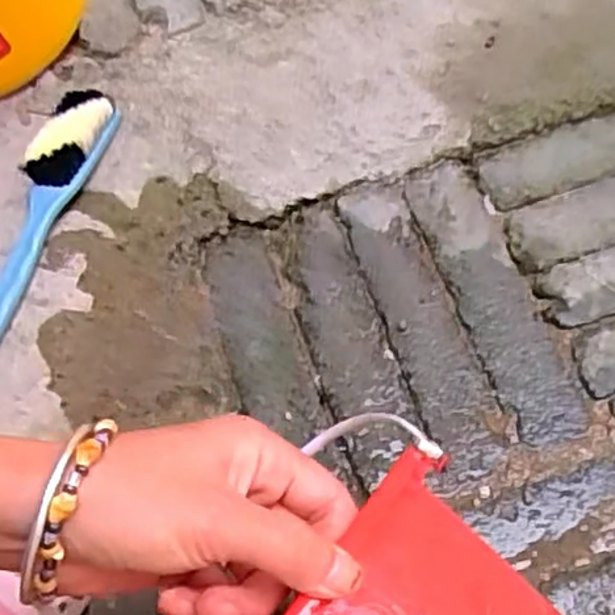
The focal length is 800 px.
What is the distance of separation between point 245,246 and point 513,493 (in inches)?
10.51

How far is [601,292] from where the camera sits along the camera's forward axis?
1.780 feet

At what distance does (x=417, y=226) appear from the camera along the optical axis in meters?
0.59

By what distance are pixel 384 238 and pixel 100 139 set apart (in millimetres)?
236

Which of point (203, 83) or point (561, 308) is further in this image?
point (203, 83)

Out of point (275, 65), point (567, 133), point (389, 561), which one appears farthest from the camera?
point (275, 65)

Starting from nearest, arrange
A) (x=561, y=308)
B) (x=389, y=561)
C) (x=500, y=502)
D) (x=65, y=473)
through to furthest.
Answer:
(x=65, y=473) → (x=389, y=561) → (x=500, y=502) → (x=561, y=308)

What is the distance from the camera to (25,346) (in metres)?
0.59

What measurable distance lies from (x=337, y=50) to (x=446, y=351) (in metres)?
0.28

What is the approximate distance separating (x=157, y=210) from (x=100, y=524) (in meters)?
0.40

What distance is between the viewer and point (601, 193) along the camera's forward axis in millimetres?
576

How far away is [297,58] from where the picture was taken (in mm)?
678

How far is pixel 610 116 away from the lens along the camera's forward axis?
1.985 feet

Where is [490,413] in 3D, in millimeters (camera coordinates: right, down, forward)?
(121, 70, 511)

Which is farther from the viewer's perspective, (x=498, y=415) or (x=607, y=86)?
(x=607, y=86)

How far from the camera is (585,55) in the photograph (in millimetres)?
624

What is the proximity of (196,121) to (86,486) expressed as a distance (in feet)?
1.50

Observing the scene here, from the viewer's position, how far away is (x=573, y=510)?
0.47 metres

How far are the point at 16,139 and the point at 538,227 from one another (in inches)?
16.44

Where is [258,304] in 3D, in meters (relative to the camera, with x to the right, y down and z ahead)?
(-0.033, -0.001, 0.579)

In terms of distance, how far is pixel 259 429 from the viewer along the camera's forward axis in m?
0.30

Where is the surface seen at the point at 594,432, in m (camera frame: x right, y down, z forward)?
(0.186, 0.081, 0.493)
